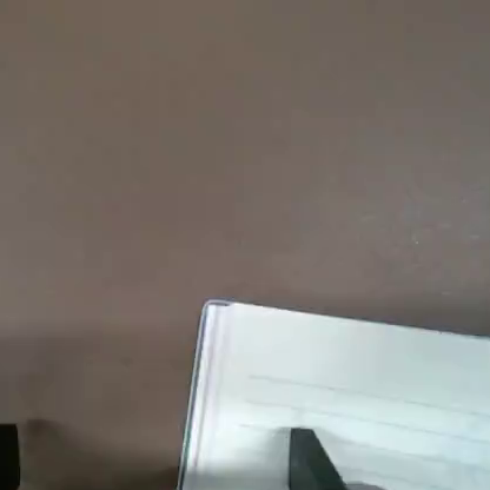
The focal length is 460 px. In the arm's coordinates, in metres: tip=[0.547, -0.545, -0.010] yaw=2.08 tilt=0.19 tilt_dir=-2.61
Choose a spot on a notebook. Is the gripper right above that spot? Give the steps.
Notebook: at (435, 418)
Where the gripper would land: (155, 432)
Error right in the picture ~ 0.087 m
Error up in the picture ~ 0.008 m
Picture right, in the arm's axes = (cos(yaw), sin(yaw)) = (cos(2.08), sin(2.08)) = (-0.487, 0.873)
Picture up, in the arm's axes = (-sin(yaw), cos(yaw)) = (-0.873, -0.487)
Move = error right * picture right + error up * picture up = 0.087 * (-0.487, 0.873) + 0.008 * (-0.873, -0.487) = (-0.049, 0.072) m
Target = tip + move = (0.547, -0.545) + (-0.049, 0.072) = (0.498, -0.473) m
Distance to move = sqrt((-0.049)**2 + 0.072**2) = 0.087 m
Lined up (within 0.02 m)? 0.087 >= 0.02, so no
